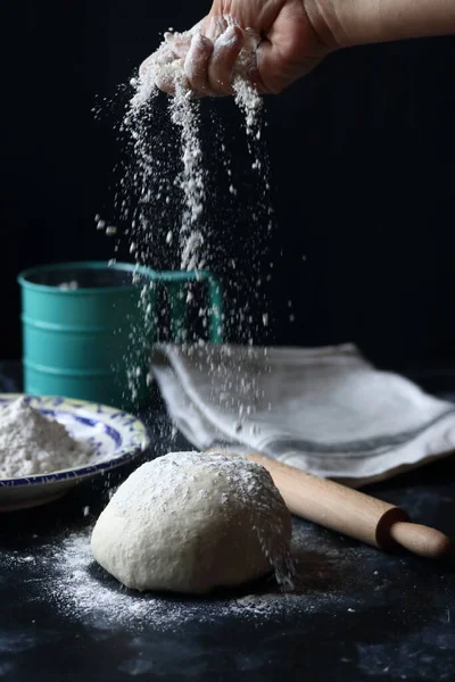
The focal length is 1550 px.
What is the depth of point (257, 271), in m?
1.77
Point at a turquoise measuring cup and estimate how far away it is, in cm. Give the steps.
Location: (105, 327)
Edge pixels: (23, 350), (221, 293)
Apparent size = √((221 − 23)² + (350 − 293)²) = 206 px
True size ≈ 19.7 cm
Depth = focal length × true size / apparent size = 1550 × 19.7 / 206 = 148.2 cm
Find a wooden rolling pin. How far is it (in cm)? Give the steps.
Location: (350, 512)
Edge pixels: (243, 455), (446, 552)
Apparent size = √((446 − 243)² + (552 − 455)²) = 225 px
True size ≈ 17.6 cm
Depth = focal length × true size / apparent size = 1550 × 17.6 / 225 = 121.2 cm
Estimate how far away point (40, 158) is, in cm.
172.5
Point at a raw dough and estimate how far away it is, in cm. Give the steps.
Location: (193, 525)
Edge pixels: (93, 534), (289, 516)
Apparent size = √((289 − 93)² + (534 − 516)²) = 197 px
True size ≈ 14.4 cm
Depth = focal length × true size / apparent size = 1550 × 14.4 / 197 = 113.3 cm
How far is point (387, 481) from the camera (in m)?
1.36
